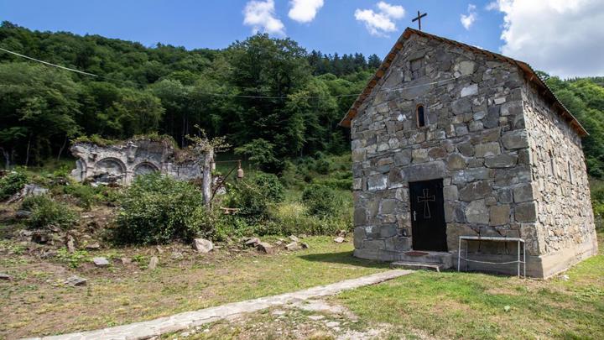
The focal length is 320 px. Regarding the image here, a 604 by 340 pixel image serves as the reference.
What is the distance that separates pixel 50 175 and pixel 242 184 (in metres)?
13.9

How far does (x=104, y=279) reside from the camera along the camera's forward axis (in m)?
6.98

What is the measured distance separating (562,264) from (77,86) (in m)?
43.8

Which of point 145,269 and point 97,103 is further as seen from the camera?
point 97,103

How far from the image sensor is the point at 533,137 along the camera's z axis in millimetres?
7145

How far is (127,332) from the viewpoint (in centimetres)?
381

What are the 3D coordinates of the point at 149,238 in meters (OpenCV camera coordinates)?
(-4.63, 2.09, 9.76)

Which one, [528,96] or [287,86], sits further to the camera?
[287,86]

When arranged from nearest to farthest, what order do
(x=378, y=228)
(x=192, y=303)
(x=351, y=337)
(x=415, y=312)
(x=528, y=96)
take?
(x=351, y=337)
(x=415, y=312)
(x=192, y=303)
(x=528, y=96)
(x=378, y=228)

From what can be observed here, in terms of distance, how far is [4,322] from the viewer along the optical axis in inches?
173

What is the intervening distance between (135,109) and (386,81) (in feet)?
116

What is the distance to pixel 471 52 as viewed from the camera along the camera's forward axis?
7.86 metres

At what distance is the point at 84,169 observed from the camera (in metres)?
24.0

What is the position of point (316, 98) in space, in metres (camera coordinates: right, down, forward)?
(1.77, -8.59, 38.62)

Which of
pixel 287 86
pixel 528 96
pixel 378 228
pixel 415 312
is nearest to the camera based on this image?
pixel 415 312

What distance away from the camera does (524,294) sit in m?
5.12

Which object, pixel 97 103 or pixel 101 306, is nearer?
pixel 101 306

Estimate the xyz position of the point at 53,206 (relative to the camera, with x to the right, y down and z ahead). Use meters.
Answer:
(-8.74, 1.27, 11.27)

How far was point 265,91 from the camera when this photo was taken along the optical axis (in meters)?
33.9

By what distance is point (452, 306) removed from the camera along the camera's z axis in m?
4.49

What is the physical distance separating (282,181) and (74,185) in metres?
15.2

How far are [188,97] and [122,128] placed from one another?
8.95m

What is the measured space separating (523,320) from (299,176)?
2755cm
